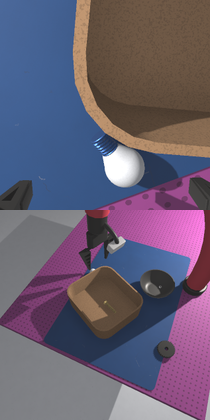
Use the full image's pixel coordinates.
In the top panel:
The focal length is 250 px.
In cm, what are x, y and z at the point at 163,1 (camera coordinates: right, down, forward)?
(3.8, -6.7, 16.5)

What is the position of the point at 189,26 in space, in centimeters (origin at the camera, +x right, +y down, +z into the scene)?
(5.6, -5.2, 17.1)

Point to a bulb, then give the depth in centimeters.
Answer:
[119,161], 16.7 centimeters

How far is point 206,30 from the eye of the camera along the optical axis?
172 mm

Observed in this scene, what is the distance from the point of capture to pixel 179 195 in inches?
8.28

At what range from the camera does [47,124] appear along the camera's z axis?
18.1cm

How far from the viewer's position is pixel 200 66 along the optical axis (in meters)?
0.178

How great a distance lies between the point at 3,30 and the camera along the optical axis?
163mm

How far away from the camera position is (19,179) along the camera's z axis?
0.190 meters

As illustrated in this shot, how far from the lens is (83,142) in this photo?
188mm

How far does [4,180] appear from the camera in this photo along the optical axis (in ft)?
0.622

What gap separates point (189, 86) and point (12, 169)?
0.478 feet
